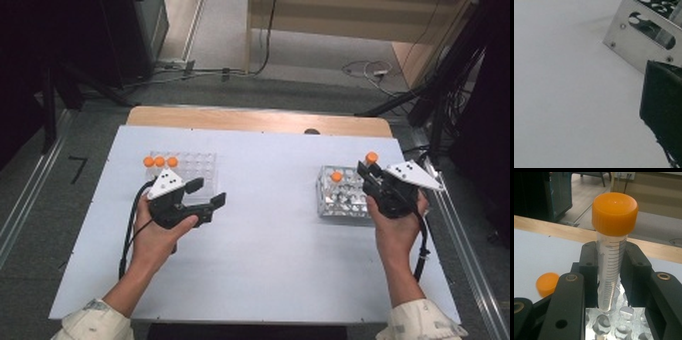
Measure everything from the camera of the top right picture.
Which is closest to the camera between pixel [544, 133] and pixel [660, 124]?
Pixel [660, 124] is the nearer one.

How distant is pixel [529, 3] from pixel [544, 133] in centimeters?
About 24.0 centimeters.

How far into the scene is pixel [593, 18], counting from the camera in centimeters?
The depth is 43.5 centimeters.

Where along the depth axis is pixel [676, 118], counting from the camera in centimeters?
About 9.2 centimeters from the camera.

What is the depth value of pixel [537, 141] in centimeters?
Close to 23.0 centimeters.

